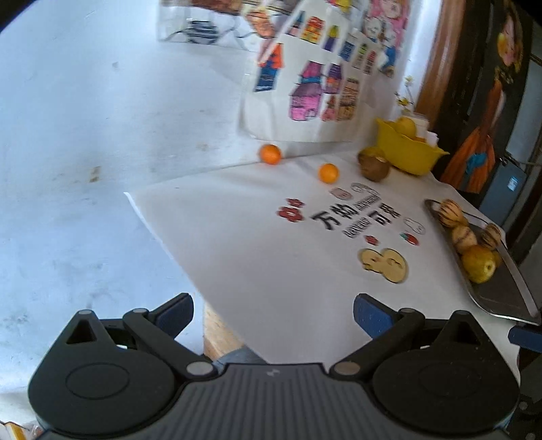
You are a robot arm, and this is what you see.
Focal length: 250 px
Can you tell me whether the surface at column 413, row 198 or the surface at column 184, row 36 is closer to the camera?
a. the surface at column 413, row 198
b. the surface at column 184, row 36
Answer:
b
I want to know how far the surface at column 88, row 75 is from the camera.
a. 11.1 inches
b. 6.1 inches
Answer:
b
how far between the surface at column 59, row 263 and the surface at column 88, row 75
a. 13.1 inches
b. 19.3 inches
c. 9.0 inches
d. 6.1 inches
Answer:
c
What is the true 3D distance from the surface at column 217, row 24 to the surface at column 184, row 36?
a. 1.8 inches
b. 0.9 inches
Answer:
a
